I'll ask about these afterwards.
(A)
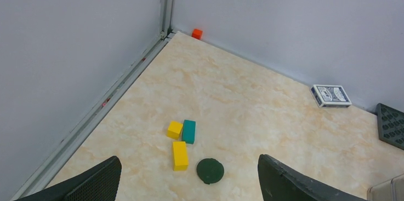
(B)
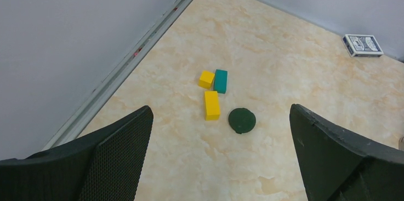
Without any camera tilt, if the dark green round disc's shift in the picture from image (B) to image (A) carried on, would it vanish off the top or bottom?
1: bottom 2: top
1
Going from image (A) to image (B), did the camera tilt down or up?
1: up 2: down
2
